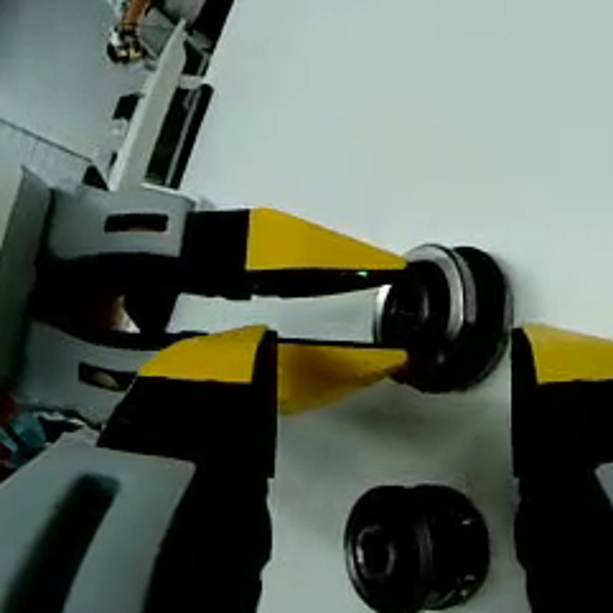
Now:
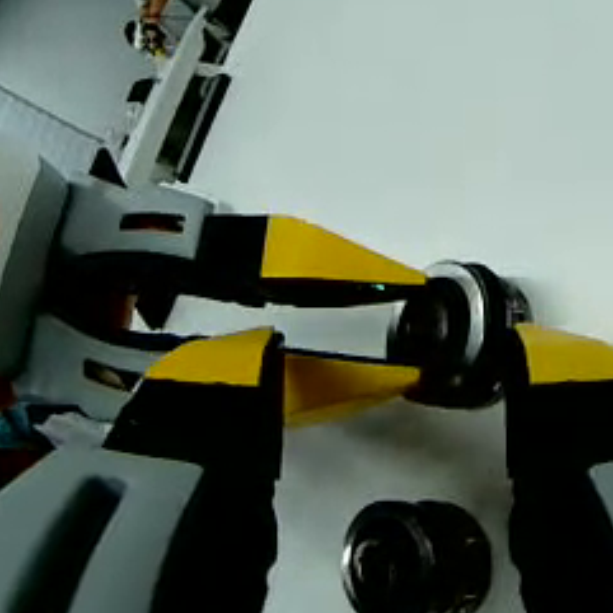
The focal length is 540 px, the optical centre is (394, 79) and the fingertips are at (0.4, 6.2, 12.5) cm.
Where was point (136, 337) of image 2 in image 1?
[126, 337]
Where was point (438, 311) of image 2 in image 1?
[420, 293]
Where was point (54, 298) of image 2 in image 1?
[44, 305]
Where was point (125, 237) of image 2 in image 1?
[111, 239]
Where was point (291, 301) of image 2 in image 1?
[276, 292]
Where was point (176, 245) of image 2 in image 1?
[161, 244]
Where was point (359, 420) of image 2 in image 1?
[352, 407]
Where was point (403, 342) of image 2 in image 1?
[388, 325]
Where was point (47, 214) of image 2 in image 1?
[32, 221]
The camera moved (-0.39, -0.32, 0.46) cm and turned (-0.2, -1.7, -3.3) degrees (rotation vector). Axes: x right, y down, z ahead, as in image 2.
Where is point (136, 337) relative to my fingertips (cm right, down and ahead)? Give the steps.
Match in image 1: (126, 337)
Lens distortion: large, but it mostly cancels out here
Without the rotation = (126, 337) rotated by (0.2, 1.7, 3.3) degrees = (132, 316)
Shift in y = 316 - 337 = -21 px
Pixels from centre = 316 - 79 = 237 px
Depth = (focal length * move down - pixels from centre * move ahead) / shift = (540 * (-0.32) - 237 * 0.46) / (-21) = (-172.8 - 109.02) / (-21) = -281.82 / (-21) = 13.4 cm
Right of the camera ~ -7.7 cm
Down from the camera ~ 7.7 cm
From the fingertips = (right, down, depth) - fingertips = (-7.7, 7.7, 13.4) - (0.4, 6.2, 12.5) = (-8.1, 1.5, 0.9) cm
Between the fingers? no
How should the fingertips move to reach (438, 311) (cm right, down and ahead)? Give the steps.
Match in image 1: (420, 293)
Lens distortion: too large to triangulate
Depth ~ 13.3 cm
Right of the camera ~ 1.2 cm
Down from the camera ~ 6.1 cm
From the fingertips = (right, down, depth) - fingertips = (1.2, 6.1, 13.3) - (0.4, 6.2, 12.5) = (0.8, -0.1, 0.8) cm
Between the fingers? maybe
